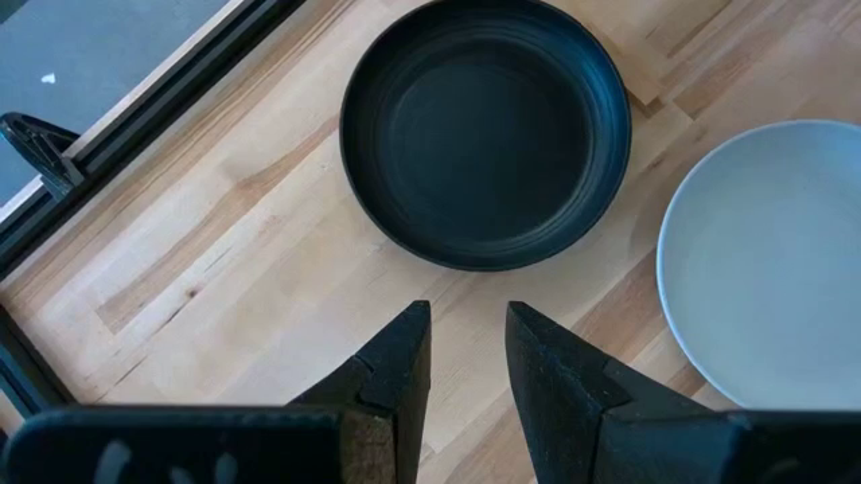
Does the black plate at x=486, y=118 have to be shifted right or left in the frame to come in line with the gripper? -> Left
If I nudge the gripper to the left, will it move toward the off-white plate at x=760, y=229? -> No
To reach the black plate at x=486, y=118 in this image, which way should the off-white plate at x=760, y=229 go vertically? -> Up
Would going 40 cm forward leave the gripper's fingertips short of the off-white plate at x=760, y=229? -> No
